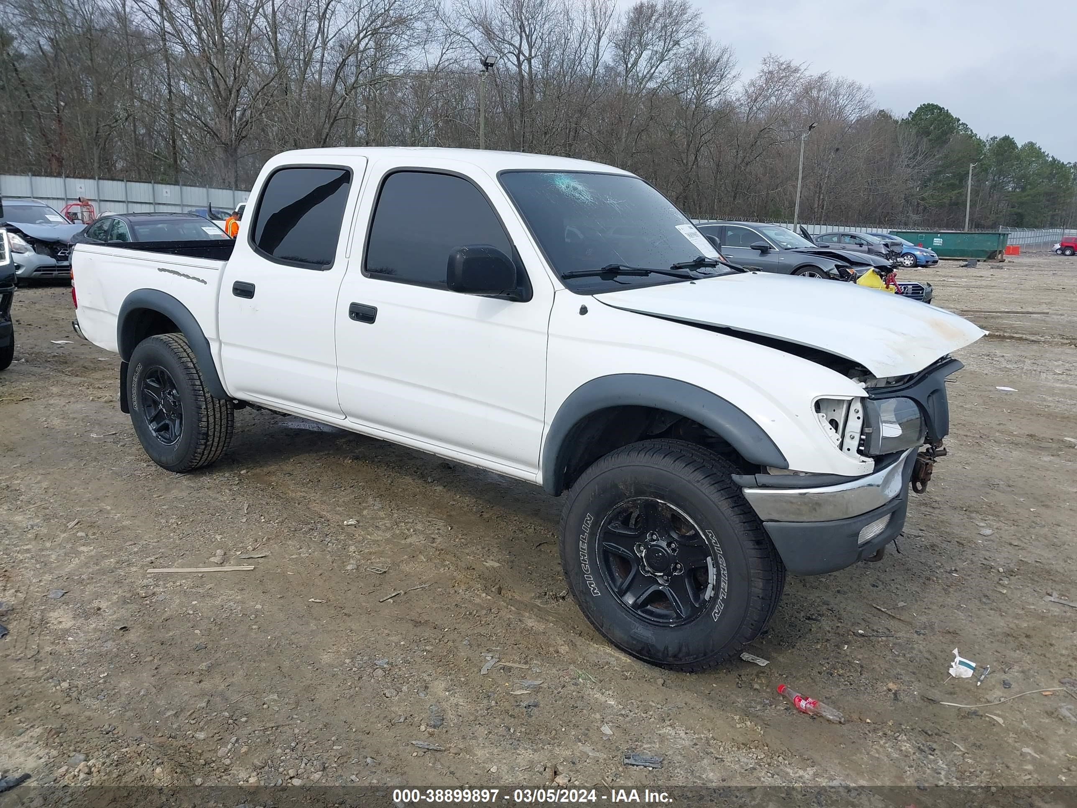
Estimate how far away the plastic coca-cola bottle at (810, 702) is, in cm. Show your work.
Edge pixels: (777, 690), (843, 722)
True span ≈ 28.4 cm
Span in pixels = sqrt((843 - 777)^2 + (722 - 690)^2) = 73 px
Focal length ≈ 830 px
Distance from the camera = focal length * true span / span in pixels = 830 * 28.4 / 73 = 322.9 cm
